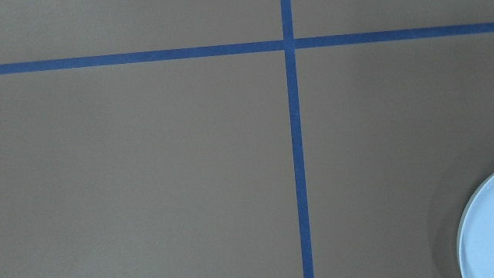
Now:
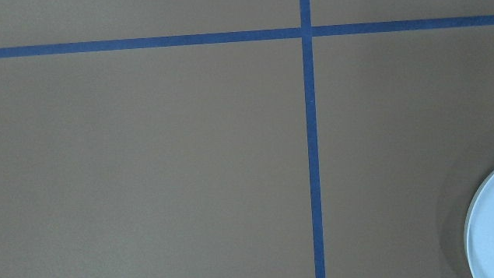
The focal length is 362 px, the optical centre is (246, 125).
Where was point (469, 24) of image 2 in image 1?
[452, 33]
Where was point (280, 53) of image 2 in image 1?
[263, 66]
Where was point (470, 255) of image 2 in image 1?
[462, 267]
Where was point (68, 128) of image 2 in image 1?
[49, 147]
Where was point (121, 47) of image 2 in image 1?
[102, 64]
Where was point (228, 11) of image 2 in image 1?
[210, 24]
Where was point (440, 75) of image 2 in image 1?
[425, 84]
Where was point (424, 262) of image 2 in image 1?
[416, 275]
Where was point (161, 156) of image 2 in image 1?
[144, 173]
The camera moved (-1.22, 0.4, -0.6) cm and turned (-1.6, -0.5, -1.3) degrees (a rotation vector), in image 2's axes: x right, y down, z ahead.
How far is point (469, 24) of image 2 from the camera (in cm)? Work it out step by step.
In image 1: (452, 33)
Lens distortion: small
Corrected for the turn = (452, 33) rotated by (1.6, 0.5, 1.3) degrees = (460, 26)
Parallax in x = 460 - 469 = -9 px, too small to triangulate
Estimated depth ≈ 35.2 cm
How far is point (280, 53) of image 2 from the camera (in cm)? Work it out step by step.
In image 1: (263, 66)
Lens distortion: small
Corrected for the turn = (263, 66) rotated by (1.6, 0.5, 1.3) degrees = (268, 56)
Parallax in x = 268 - 280 = -12 px
Pixels from centre = 268 - 246 = 22 px
Depth = (focal length × move right - pixels from centre × move ahead) / parallax = (362 × (-1.22) - 22 × (-0.6)) / (-12) = (-441.64 - (-13.2)) / (-12) = -428.44 / (-12) = 35.7 cm
